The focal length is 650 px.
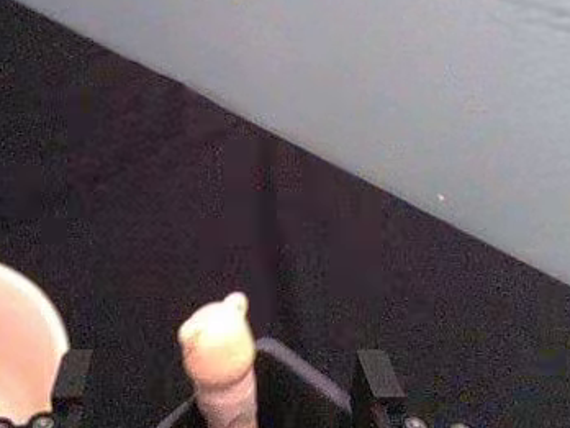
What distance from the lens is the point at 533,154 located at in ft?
1.407

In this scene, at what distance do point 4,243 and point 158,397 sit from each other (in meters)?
0.148

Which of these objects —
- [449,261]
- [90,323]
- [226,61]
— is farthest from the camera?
[226,61]

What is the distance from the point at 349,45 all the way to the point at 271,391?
1.030 ft

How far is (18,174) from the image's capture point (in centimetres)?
44.2

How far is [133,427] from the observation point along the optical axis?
0.313 m

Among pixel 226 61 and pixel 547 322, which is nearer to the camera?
pixel 547 322

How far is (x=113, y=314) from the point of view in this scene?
0.362 metres

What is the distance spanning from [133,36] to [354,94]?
9.31 inches

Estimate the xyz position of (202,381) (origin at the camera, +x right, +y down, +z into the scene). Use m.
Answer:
(-0.021, 0.043, 0.167)

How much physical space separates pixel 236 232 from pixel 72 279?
0.112 m

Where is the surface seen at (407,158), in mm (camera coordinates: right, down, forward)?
(87, -41, 482)

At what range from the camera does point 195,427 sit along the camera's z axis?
7.32 inches

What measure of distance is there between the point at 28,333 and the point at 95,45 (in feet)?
1.354

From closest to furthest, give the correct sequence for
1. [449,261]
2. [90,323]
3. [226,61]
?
[90,323] < [449,261] < [226,61]

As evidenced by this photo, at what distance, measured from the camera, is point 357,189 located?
488mm

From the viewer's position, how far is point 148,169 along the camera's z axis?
0.469 m

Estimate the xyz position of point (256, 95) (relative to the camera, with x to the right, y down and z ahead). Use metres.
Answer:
(-0.025, -0.099, 0.538)

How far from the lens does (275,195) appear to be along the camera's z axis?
0.467 m

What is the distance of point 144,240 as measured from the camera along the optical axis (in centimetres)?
41.2

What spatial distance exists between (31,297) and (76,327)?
8.8cm

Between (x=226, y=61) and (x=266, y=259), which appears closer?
(x=266, y=259)

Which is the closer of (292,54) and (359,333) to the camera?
(359,333)
